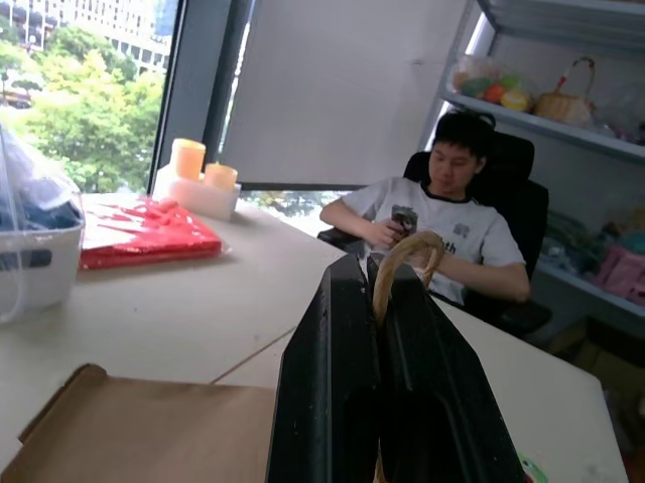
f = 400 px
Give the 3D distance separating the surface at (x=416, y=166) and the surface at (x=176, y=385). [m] ~1.059 meters.
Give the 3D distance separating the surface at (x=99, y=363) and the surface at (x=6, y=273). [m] ~0.112 meters.
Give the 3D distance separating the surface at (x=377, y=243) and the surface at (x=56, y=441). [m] ~0.935 meters.
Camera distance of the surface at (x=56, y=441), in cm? ~25.4 centimeters.
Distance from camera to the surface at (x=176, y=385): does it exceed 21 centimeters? Yep.
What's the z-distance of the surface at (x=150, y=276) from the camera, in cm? ~50.9 centimeters.
